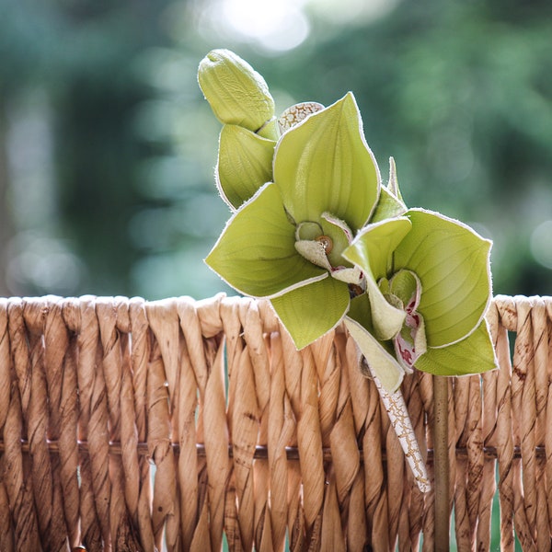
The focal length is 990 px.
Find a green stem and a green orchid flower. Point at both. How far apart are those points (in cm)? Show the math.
Green stem: pixel (441, 464), depth ≈ 37.4 cm
Green orchid flower: pixel (306, 224), depth ≈ 35.5 cm
Gap in the image plane ≈ 10.4 cm
Depth gap = 37.4 − 35.5 = 1.9 cm
Distance = √(gap in the image plane² + depth gap²) = √(10.4² + 1.9²) = 10.6 cm
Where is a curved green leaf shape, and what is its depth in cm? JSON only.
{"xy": [447, 273], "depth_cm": 34.4}
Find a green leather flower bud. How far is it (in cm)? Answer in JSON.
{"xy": [235, 90], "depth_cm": 34.9}
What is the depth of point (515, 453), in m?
0.402
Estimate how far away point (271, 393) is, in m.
0.396
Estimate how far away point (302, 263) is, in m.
0.354
